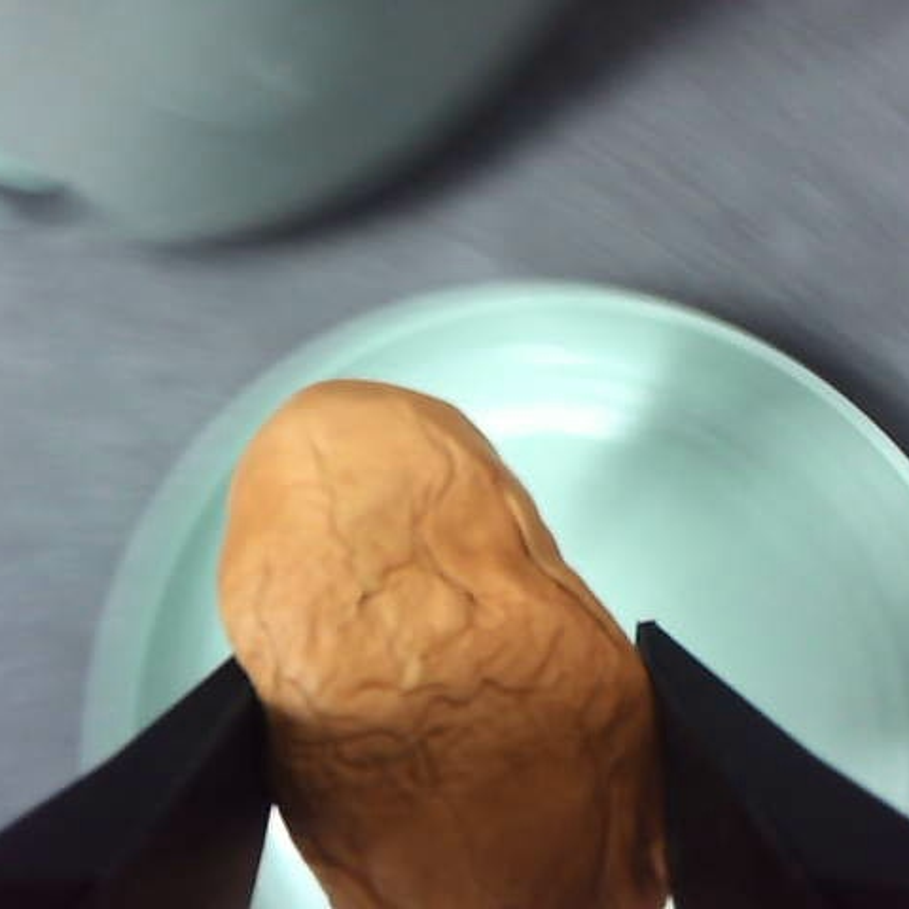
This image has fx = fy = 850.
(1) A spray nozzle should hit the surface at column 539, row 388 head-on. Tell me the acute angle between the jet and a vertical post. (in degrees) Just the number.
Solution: 29
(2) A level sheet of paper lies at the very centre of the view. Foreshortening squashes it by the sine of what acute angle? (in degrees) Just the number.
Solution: 69
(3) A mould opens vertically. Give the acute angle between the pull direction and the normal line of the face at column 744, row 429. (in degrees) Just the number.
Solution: 40
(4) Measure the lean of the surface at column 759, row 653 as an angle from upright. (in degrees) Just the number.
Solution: 86
